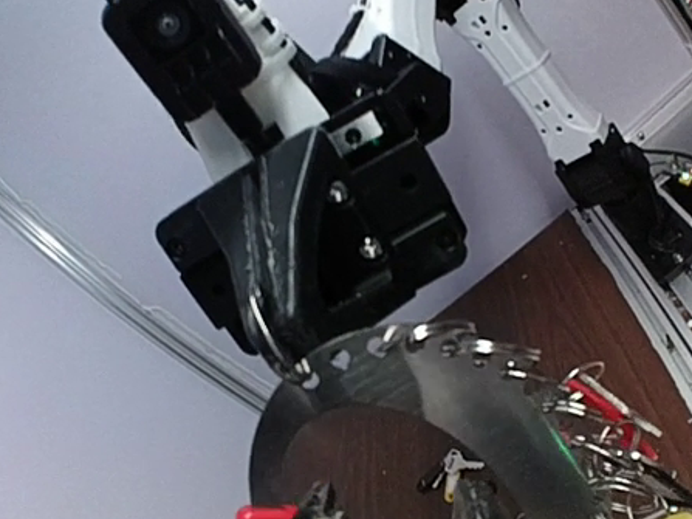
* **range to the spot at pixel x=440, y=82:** 29 cm.
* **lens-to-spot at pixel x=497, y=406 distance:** 9 cm.
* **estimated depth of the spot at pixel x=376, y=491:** 65 cm.
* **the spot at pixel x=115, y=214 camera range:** 86 cm.
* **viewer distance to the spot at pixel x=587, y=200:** 51 cm.
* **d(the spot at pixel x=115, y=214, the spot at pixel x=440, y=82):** 73 cm.
